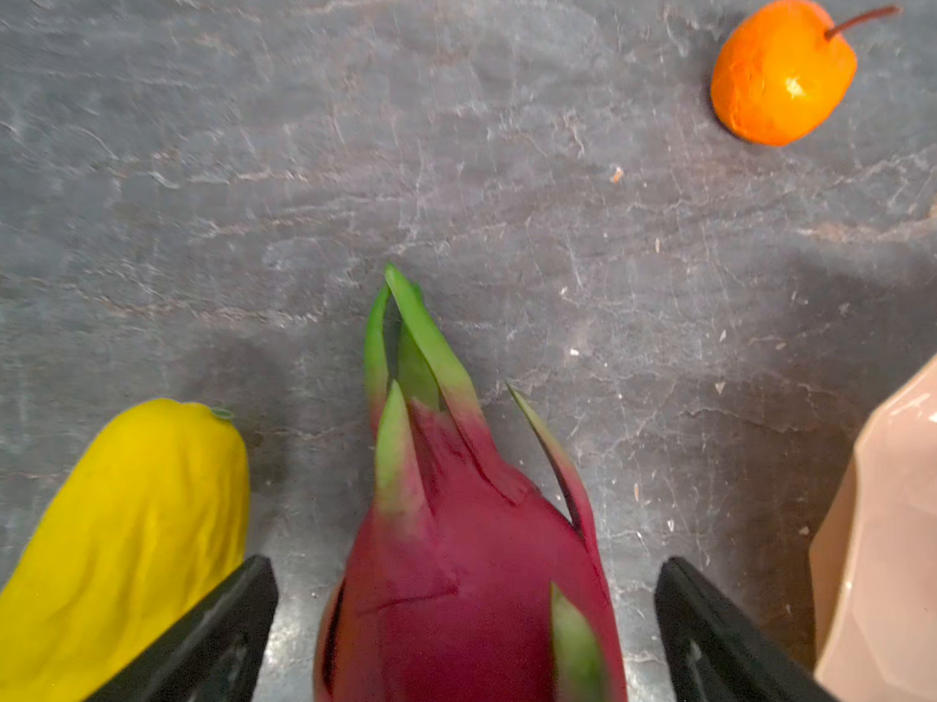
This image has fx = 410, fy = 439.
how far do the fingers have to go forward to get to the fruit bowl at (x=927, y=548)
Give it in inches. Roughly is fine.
3 inches
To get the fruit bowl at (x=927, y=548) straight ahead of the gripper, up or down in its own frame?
down
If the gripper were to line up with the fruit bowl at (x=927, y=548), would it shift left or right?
right
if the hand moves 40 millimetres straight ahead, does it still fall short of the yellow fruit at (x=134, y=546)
no
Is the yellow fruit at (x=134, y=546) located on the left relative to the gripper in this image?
yes
